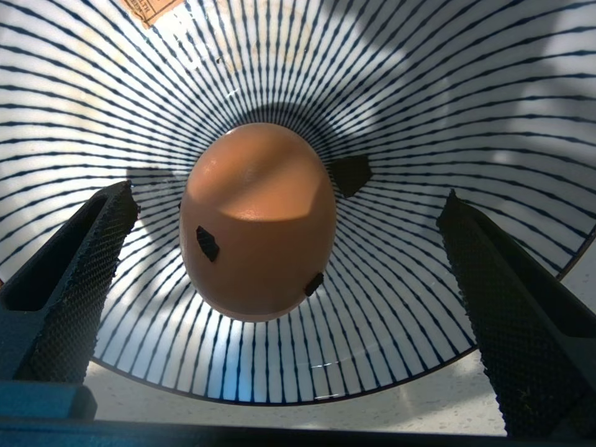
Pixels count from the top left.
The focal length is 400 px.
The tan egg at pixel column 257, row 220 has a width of 4.2 centimeters.
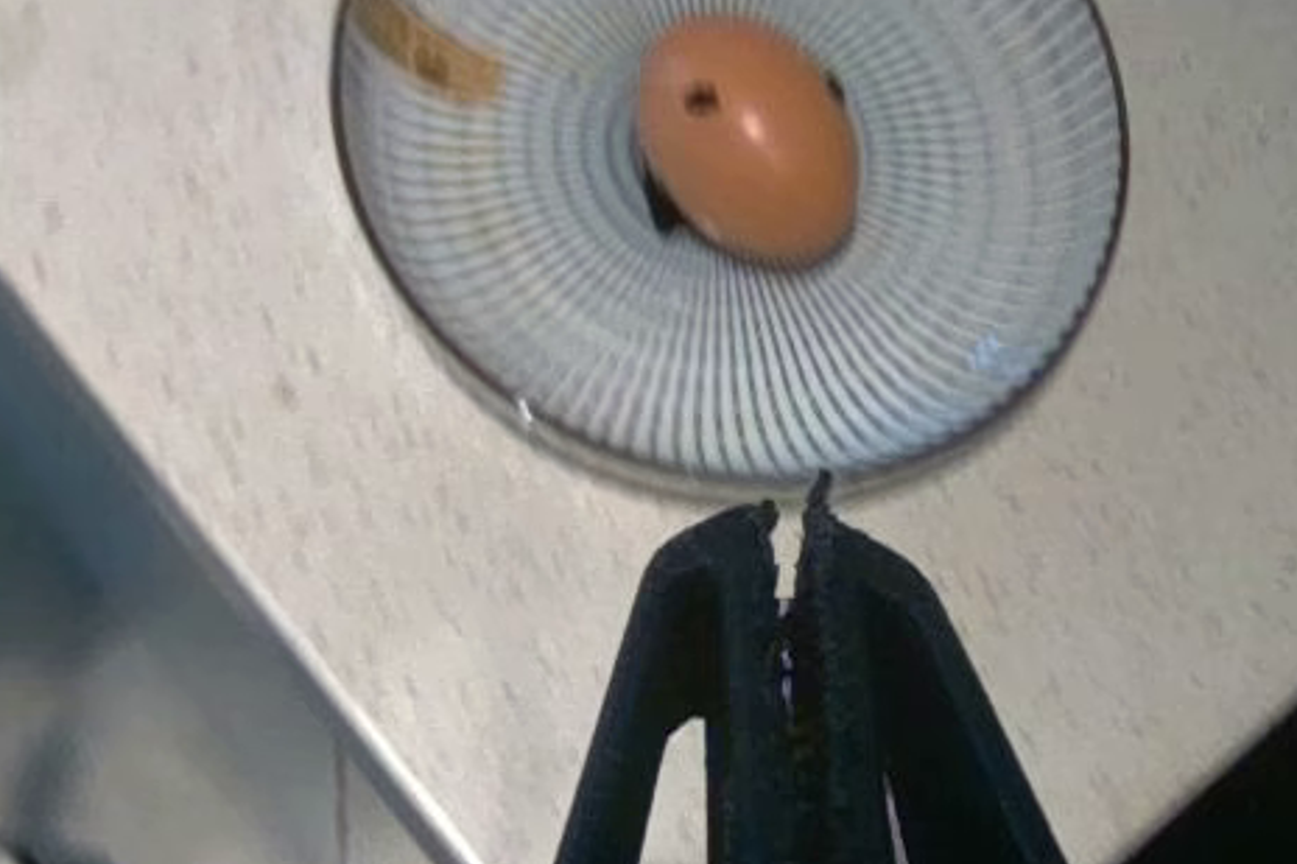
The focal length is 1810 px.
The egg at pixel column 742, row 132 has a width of 4.7 centimeters.
